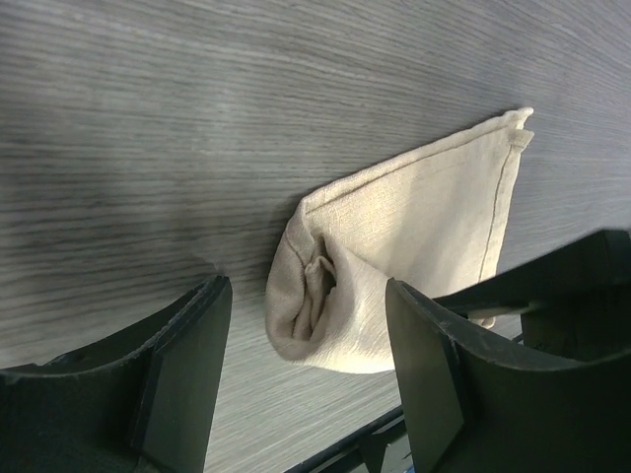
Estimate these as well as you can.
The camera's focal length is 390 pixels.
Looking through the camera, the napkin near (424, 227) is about 9.1 inches away.
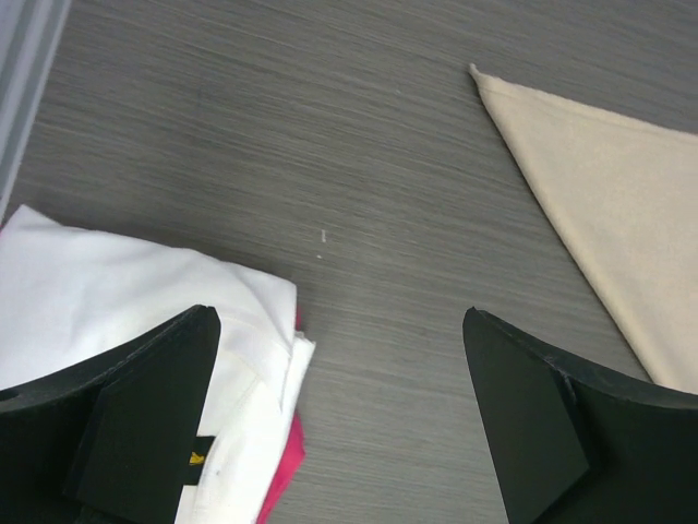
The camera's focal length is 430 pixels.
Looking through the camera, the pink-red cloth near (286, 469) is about 12.8 inches away.
